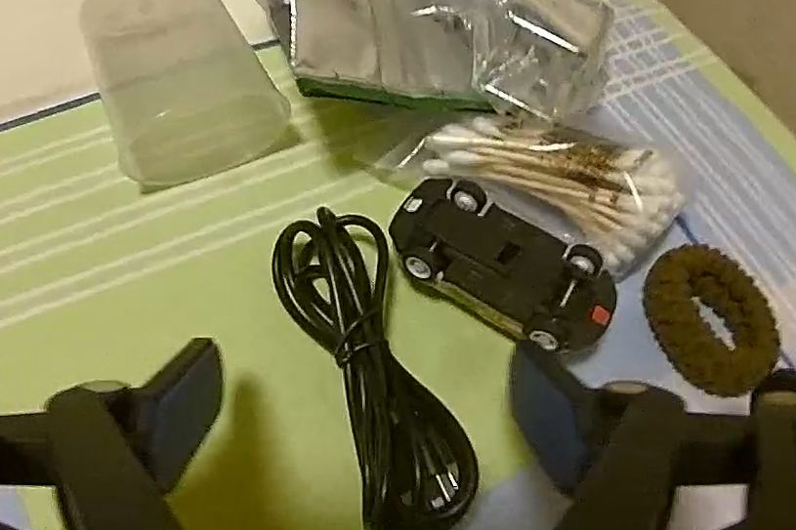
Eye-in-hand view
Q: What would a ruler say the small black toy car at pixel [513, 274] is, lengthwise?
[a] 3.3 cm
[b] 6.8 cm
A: b
